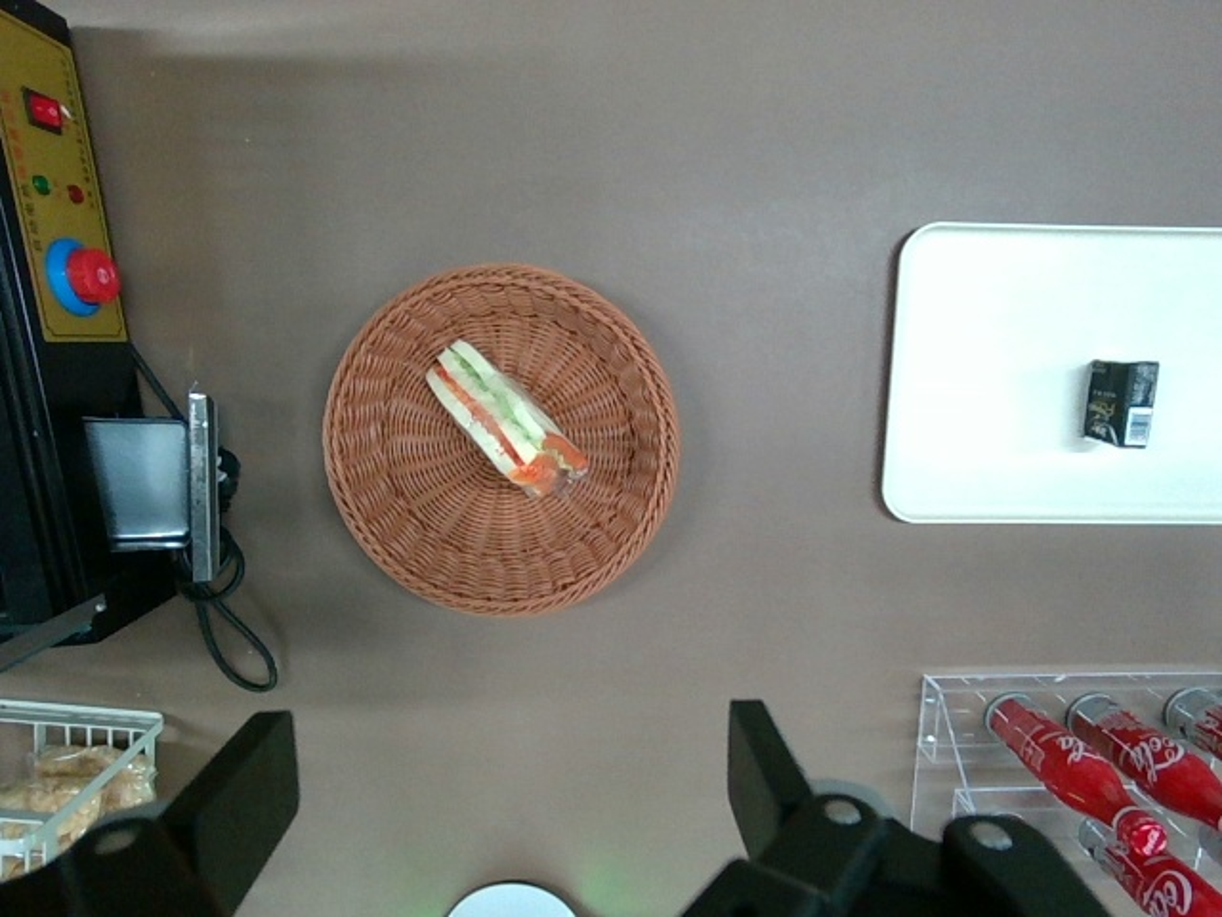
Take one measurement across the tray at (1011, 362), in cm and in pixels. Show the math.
Real span ≈ 26.6 cm
Opposite edges: (1050, 522), (1053, 225)
Span in the image = sqrt((1053 - 1050)^2 + (522 - 225)^2) = 297 px
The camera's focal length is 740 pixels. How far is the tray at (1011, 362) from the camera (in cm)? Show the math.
Depth = focal length * real span / span in the image = 740 * 26.6 / 297 = 66.3 cm
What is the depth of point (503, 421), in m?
0.58
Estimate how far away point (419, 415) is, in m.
0.65
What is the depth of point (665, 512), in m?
0.68
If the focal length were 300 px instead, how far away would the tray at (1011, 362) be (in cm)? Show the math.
Depth = focal length * real span / span in the image = 300 * 26.6 / 297 = 26.9 cm
